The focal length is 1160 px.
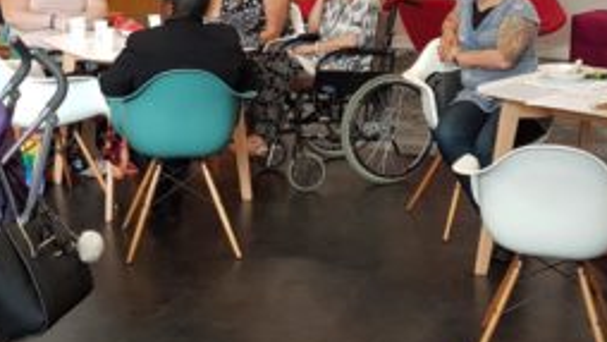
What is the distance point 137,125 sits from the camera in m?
4.76

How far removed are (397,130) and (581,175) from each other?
11.2ft

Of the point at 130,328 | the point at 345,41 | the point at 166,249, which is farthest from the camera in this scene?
the point at 345,41

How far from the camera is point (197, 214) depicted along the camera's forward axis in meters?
5.46

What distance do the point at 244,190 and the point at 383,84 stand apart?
887 millimetres

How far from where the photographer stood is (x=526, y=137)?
494 centimetres

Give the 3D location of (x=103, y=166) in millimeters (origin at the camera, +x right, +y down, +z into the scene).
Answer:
(-982, -24, 5704)

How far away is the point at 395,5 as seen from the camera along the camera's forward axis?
20.7 ft

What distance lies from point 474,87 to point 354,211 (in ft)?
3.11

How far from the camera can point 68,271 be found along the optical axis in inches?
129

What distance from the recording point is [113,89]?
478 cm

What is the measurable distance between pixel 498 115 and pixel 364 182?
4.38ft

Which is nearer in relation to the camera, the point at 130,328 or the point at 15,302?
the point at 15,302

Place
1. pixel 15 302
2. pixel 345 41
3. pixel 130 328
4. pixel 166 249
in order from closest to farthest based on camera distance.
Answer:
pixel 15 302
pixel 130 328
pixel 166 249
pixel 345 41

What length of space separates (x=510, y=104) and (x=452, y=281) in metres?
0.76

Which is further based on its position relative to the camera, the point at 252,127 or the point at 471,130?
the point at 252,127

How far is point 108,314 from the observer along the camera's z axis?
427 cm

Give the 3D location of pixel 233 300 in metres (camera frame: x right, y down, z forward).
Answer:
(-0.27, 0.49, 4.44)

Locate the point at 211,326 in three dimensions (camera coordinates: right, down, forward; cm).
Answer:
(-33, 55, 419)

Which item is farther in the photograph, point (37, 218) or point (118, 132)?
point (118, 132)

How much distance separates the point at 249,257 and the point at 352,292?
1.83ft

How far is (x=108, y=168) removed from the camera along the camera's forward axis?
5.40m

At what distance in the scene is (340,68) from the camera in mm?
6041
